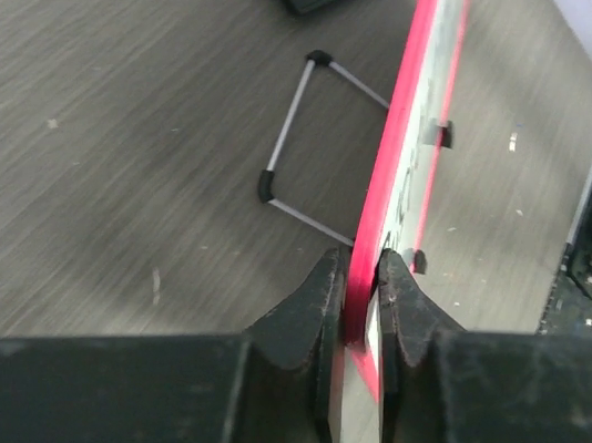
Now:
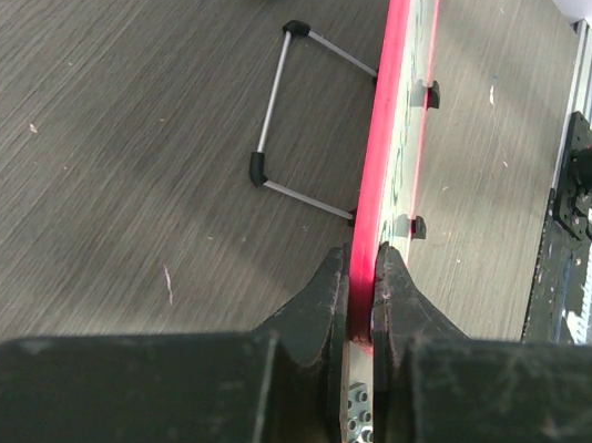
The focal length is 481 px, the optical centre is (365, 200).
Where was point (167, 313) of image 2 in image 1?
[151, 313]
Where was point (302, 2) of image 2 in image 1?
[328, 34]
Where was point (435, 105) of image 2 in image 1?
[448, 145]
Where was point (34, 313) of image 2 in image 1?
[23, 296]
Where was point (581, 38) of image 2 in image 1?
out of view
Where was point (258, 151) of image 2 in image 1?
[268, 169]
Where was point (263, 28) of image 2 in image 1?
[286, 54]
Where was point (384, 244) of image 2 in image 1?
moved
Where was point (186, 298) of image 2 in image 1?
[172, 302]
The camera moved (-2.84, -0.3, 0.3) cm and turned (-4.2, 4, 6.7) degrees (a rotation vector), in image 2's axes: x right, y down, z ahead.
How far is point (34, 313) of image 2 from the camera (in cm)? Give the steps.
In image 1: (23, 296)
Lens distortion: small
With the camera's turn undone = (23, 296) rotated by (4.2, -4, -6.7) degrees = (-12, 306)
Parallax in x = -12 − 34 = -46 px
Pixels from centre = -12 − 365 = -377 px
Depth = (focal length × move right − pixels from centre × move ahead) / parallax = (481 × (-2.84) − (-377) × 0.3) / (-46) = (-1366.04 − (-113.1)) / (-46) = -1252.94 / (-46) = 27.2 cm
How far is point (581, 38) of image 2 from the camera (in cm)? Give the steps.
In image 1: out of view, so can't triangulate
Estimated depth ≈ 81.4 cm
